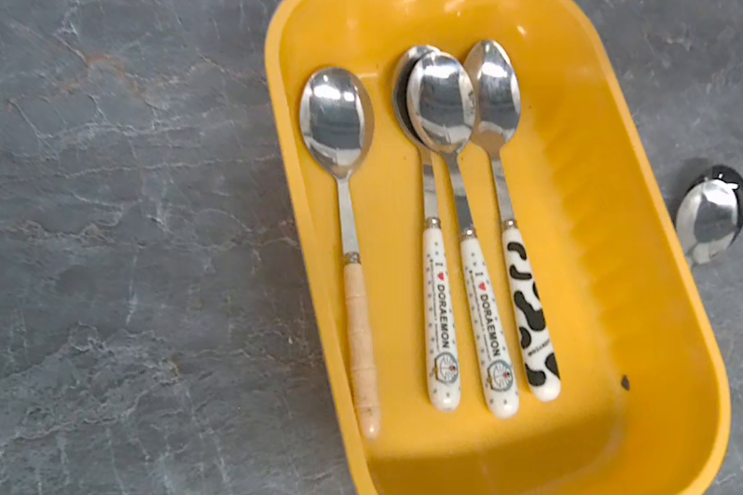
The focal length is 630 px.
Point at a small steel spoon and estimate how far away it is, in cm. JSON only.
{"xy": [440, 91], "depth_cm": 32.2}
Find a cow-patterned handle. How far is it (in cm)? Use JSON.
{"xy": [521, 278], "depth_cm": 31.6}
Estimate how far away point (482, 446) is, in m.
0.292
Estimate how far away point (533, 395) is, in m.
0.307
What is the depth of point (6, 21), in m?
0.300
